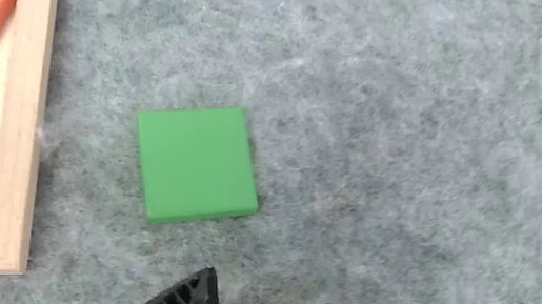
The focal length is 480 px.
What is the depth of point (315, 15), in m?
0.186
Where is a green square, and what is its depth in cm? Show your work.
Position in the image: (198, 162)
Opposite edges: (140, 167), (252, 158)
Apparent span = sqrt((252 - 140)**2 + (167 - 158)**2) = 112 px
Physical span ~ 3.7 cm
Distance = focal length * physical span / apparent span = 480 * 3.7 / 112 = 15.9 cm
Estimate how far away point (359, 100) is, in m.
0.181
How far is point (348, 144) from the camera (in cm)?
17.6
